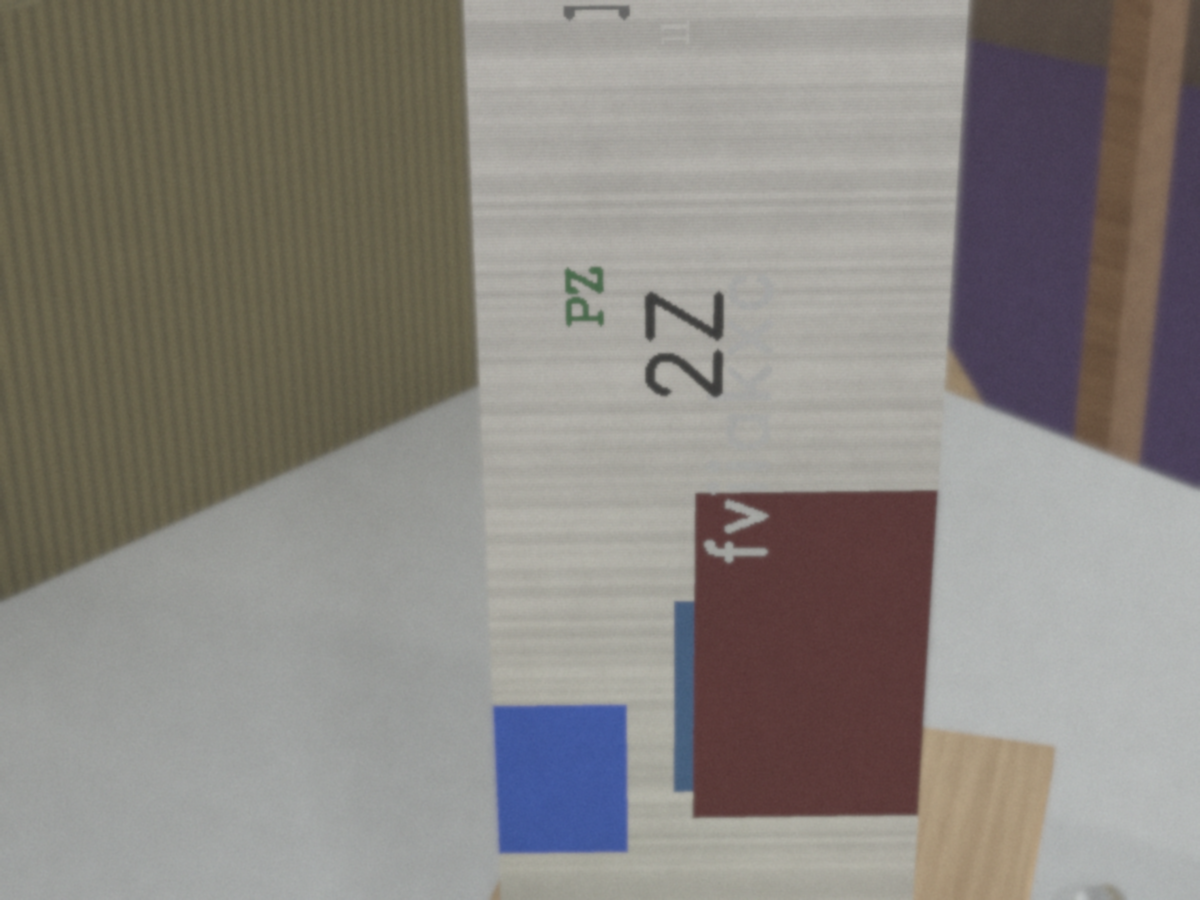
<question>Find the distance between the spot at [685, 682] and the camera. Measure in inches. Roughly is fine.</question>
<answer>About 16in from the camera.</answer>
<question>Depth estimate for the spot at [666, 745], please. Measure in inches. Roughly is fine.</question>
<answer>Maybe 16in.</answer>
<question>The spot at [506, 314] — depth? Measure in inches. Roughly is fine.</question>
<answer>It's about 15in away.</answer>
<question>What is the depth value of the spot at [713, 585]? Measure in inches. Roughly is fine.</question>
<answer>It's 16in away.</answer>
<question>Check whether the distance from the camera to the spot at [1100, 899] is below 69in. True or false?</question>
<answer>True</answer>
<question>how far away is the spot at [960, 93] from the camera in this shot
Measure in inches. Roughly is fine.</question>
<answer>Roughly 14in.</answer>
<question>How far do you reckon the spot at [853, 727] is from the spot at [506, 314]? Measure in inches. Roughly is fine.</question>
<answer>They're about 4in apart.</answer>
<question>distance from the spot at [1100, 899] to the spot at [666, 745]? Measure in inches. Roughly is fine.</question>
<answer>Best guess: 21in.</answer>
